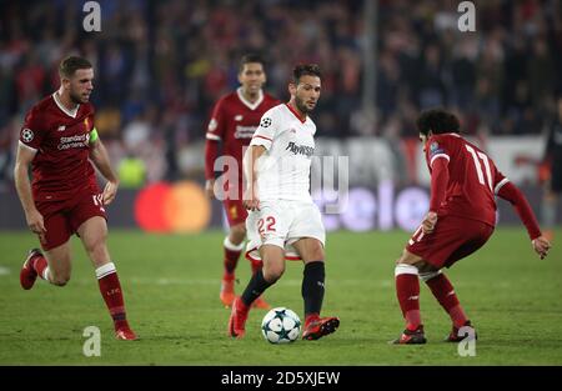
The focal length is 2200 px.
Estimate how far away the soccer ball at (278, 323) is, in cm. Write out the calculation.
Opposite edges: (261, 325), (301, 325)
Physical size ≈ 31.6 cm
Size in the image = 301 - 261 = 40 px
Distance = focal length * physical size / size in the image = 2200 * 31.6 / 40 = 1738.0 cm
